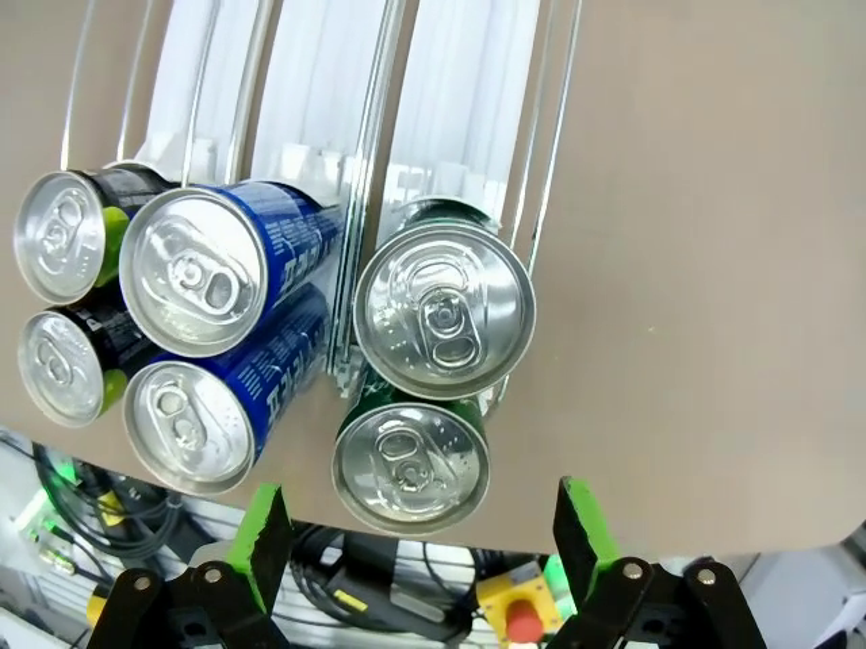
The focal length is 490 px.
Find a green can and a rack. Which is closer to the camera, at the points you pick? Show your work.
Green can: at (410, 467), depth ≈ 15.2 cm
Rack: at (371, 176), depth ≈ 25.3 cm
Depths: 15.2 < 25.3
Closer: green can
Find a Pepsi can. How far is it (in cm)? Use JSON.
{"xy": [199, 418], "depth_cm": 14.8}
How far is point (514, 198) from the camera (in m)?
0.263
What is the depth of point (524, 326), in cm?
14.0
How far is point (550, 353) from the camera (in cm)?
29.3
